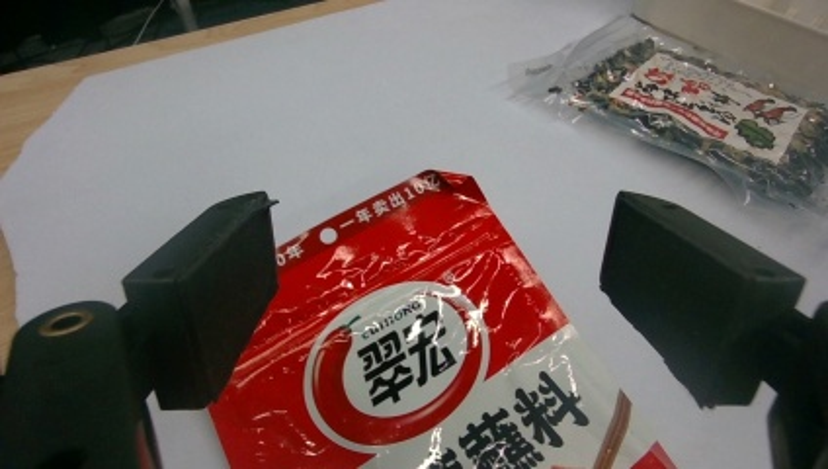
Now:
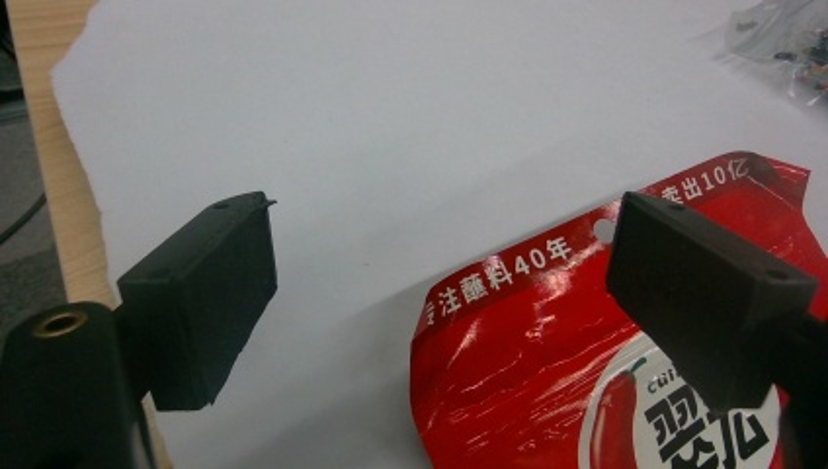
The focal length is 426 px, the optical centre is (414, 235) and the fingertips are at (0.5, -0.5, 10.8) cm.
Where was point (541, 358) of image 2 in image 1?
[283, 323]
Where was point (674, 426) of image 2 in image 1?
[380, 359]
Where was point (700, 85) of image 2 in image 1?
[490, 121]
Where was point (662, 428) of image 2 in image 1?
[370, 360]
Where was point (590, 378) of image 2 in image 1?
[316, 331]
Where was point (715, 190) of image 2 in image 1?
[415, 198]
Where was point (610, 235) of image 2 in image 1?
[332, 238]
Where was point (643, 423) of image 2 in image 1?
[354, 358]
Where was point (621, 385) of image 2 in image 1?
[340, 335]
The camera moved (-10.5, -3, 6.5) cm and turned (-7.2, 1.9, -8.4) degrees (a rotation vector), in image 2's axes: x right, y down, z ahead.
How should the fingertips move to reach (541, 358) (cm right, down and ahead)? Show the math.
In image 1: (283, 323)
Lens distortion: small
With the camera's turn undone = (283, 323) rotated by (7.2, -1.9, 8.4) degrees = (262, 248)
Parallax in x = 262 - 541 = -279 px
Pixels from centre = 262 - 414 = -152 px
Depth = (focal length × move right - pixels from centre × move ahead) / parallax = (426 × (-10.5) - (-152) × 6.5) / (-279) = (-4473 - (-988)) / (-279) = -3485 / (-279) = 12.5 cm
Right of the camera = (x - centre x) × depth / focal length = (541 - 414) × 12.5 / 426 = 3.7 cm
Down from the camera = (y - centre y) × depth / focal length = (358 - 235) × 12.5 / 426 = 3.6 cm
From the fingertips = (right, down, depth) - fingertips = (3.7, 3.6, 12.5) - (0.5, -0.5, 10.8) = (3.2, 4.1, 1.7) cm
Between the fingers? no
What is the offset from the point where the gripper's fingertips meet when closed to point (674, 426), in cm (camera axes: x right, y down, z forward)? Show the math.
In image 1: (380, 359)
Lens distortion: small
With the camera's turn undone = (380, 359) rotated by (7.2, -1.9, 8.4) degrees = (353, 296)
Parallax in x = 353 - 674 = -321 px
Pixels from centre = 353 - 414 = -61 px
Depth = (focal length × move right - pixels from centre × move ahead) / parallax = (426 × (-10.5) - (-61) × 6.5) / (-321) = (-4473 - (-396.5)) / (-321) = -4076.5 / (-321) = 12.7 cm
Right of the camera ≈ 7.9 cm
Down from the camera ≈ 5.8 cm
From the fingertips = (right, down, depth) - fingertips = (7.9, 5.8, 12.7) - (0.5, -0.5, 10.8) = (7.4, 6.3, 1.9) cm
Between the fingers? no
